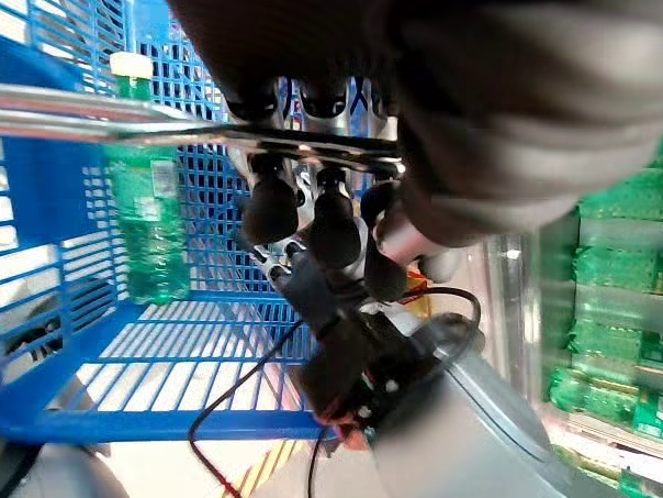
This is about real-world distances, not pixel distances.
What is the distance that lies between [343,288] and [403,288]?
7.0 cm

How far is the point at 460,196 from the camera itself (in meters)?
0.068

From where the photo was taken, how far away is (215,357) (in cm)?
31.5

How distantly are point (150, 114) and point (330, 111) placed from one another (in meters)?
0.067

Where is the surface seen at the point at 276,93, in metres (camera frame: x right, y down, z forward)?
(-0.016, -0.045, 0.104)

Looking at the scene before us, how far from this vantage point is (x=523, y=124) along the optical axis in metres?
0.053

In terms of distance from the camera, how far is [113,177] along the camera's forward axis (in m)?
0.322

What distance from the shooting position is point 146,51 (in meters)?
0.362

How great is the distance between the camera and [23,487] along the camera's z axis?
21.6cm

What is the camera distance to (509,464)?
0.128m

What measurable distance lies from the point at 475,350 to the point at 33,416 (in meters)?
0.294

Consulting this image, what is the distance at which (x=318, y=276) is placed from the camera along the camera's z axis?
0.696 feet

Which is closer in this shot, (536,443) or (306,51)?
(306,51)

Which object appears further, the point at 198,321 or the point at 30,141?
the point at 198,321

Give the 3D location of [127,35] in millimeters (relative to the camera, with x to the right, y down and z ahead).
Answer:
(-200, -209, 354)

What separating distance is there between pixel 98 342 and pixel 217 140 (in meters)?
0.289

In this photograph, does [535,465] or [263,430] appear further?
[263,430]

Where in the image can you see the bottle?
(148, 223)
